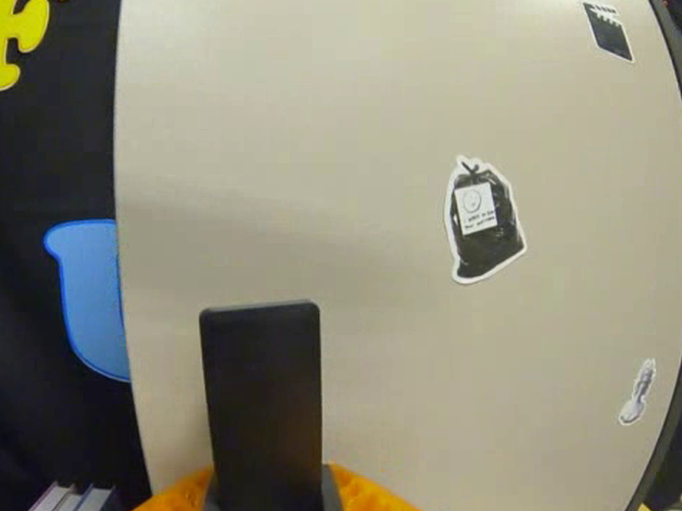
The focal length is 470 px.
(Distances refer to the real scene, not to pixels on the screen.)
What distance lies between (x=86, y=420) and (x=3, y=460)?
0.657 ft

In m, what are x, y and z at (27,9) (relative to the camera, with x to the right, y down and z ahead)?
(-0.517, -0.506, 0.568)

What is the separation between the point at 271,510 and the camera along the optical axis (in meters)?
0.113

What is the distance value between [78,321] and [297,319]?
2.056ft

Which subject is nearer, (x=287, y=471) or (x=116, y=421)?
(x=287, y=471)

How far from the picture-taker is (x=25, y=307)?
0.600 metres

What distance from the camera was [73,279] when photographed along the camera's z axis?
610 millimetres

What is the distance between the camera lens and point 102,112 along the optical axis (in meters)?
0.612

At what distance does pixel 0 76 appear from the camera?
1.882 ft

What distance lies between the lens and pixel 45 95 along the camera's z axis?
0.593 m

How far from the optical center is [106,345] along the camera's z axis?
610mm

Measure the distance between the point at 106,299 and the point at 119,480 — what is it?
0.352m

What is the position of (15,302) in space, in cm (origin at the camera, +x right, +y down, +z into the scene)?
(-50.0, 8.1, 59.6)

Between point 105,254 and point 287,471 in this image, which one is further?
point 105,254

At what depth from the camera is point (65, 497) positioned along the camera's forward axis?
15.29 inches

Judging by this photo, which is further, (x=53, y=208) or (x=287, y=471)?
(x=53, y=208)

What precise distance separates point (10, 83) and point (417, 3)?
29.08 inches

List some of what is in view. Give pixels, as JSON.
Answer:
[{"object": "white shoe cabinet door", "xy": [383, 140]}]
